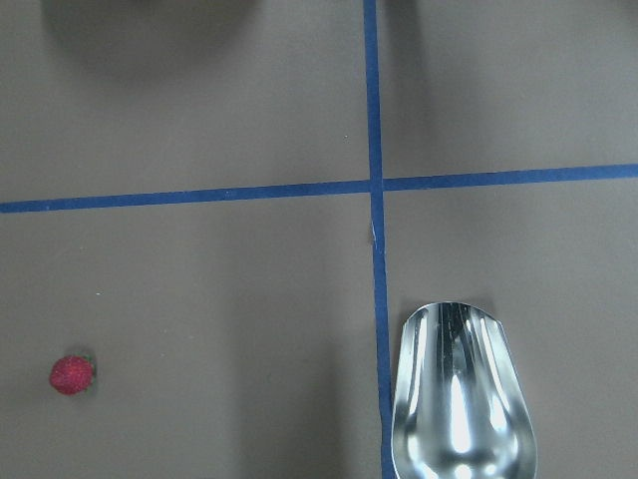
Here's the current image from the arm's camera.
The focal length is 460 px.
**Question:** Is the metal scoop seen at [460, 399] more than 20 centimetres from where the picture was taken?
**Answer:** yes

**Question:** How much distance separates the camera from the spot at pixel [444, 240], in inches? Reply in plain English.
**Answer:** In camera coordinates, the spot at pixel [444, 240] has a depth of 14.1 inches.

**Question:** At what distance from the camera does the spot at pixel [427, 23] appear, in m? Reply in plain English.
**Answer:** Measured from the camera, the spot at pixel [427, 23] is 0.364 metres away.

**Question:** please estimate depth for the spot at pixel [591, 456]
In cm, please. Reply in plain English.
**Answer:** The distance between the lens and the spot at pixel [591, 456] is 33.8 centimetres.

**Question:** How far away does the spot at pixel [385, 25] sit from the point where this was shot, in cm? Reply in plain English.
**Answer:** The spot at pixel [385, 25] lies at roughly 36.8 centimetres from the camera.

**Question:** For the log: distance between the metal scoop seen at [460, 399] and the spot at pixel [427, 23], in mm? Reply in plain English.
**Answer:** In the real scene, the metal scoop seen at [460, 399] and the spot at pixel [427, 23] are separated by 288 millimetres, point to point.

